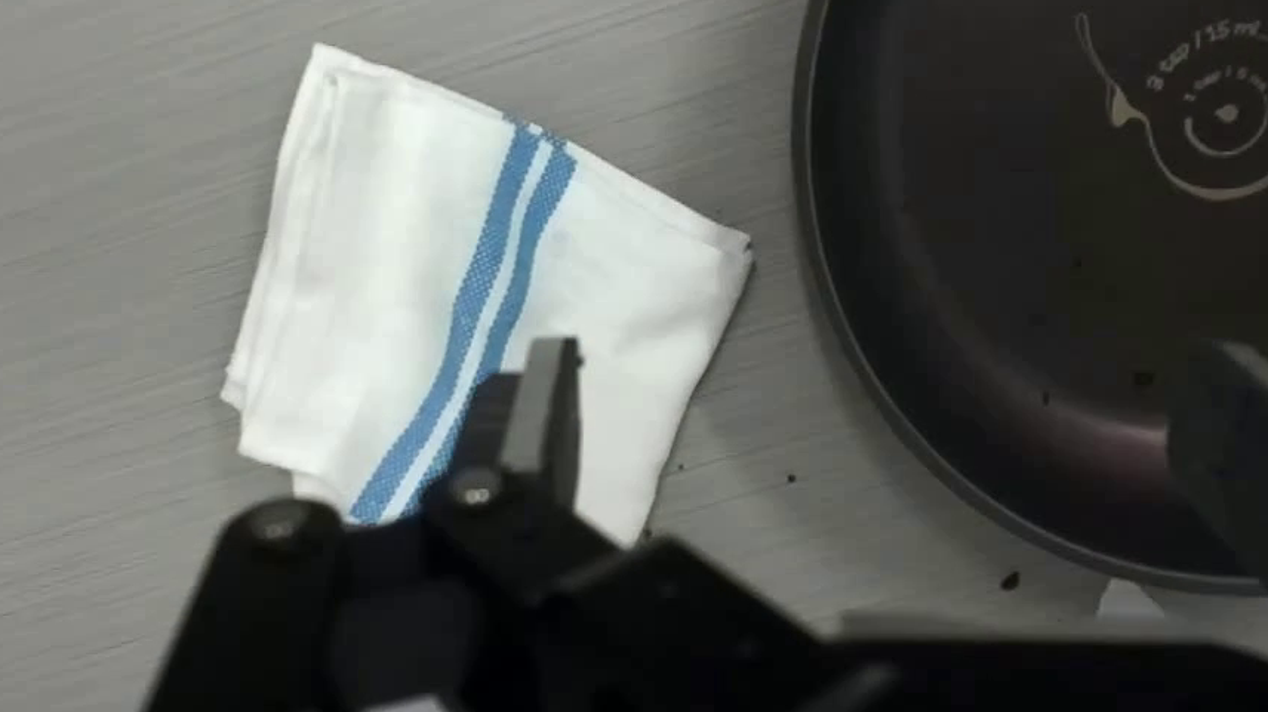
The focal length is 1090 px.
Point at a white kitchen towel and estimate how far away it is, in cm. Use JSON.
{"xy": [465, 242], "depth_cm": 37.7}
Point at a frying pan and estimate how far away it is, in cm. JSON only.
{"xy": [1203, 104], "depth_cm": 37.9}
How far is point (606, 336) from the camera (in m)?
0.383
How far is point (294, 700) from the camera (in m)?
0.084
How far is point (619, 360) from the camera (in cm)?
38.6
